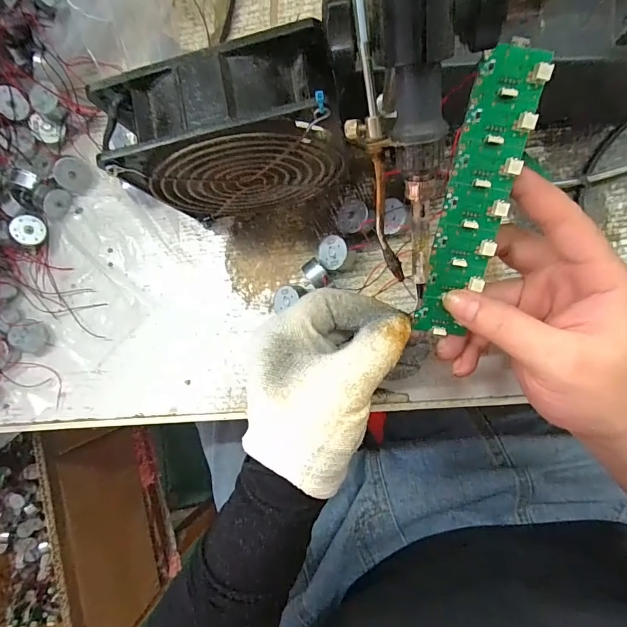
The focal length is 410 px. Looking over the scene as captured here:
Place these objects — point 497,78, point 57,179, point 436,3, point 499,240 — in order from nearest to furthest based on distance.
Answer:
1. point 436,3
2. point 497,78
3. point 499,240
4. point 57,179

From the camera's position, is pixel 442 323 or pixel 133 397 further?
pixel 133 397

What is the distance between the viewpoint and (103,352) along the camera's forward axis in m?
0.32

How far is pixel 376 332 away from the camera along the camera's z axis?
202mm

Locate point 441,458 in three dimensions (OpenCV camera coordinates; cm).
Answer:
(12.7, 14.3, 40.2)

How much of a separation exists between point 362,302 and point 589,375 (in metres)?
0.11

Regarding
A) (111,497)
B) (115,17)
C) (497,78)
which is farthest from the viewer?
(111,497)

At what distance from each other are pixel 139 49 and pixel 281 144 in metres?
0.17

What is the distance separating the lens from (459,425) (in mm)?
396

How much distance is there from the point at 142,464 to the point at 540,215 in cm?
67.4

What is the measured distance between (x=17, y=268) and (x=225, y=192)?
0.646 feet

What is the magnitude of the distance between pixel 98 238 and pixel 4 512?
1.757 feet

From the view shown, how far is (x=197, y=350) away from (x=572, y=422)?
24.6cm

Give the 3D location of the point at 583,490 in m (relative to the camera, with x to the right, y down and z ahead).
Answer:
(0.243, 0.159, 0.365)

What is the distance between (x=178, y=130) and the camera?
0.628 feet

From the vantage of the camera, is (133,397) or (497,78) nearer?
(497,78)

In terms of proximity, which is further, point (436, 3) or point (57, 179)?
point (57, 179)

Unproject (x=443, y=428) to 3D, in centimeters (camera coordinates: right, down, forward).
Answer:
(12.9, 11.4, 40.2)

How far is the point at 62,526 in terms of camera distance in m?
0.49

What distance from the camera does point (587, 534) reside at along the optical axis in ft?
1.31

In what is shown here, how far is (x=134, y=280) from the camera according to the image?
0.32m

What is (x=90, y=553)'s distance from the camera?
52.8cm

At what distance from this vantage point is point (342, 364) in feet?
0.67
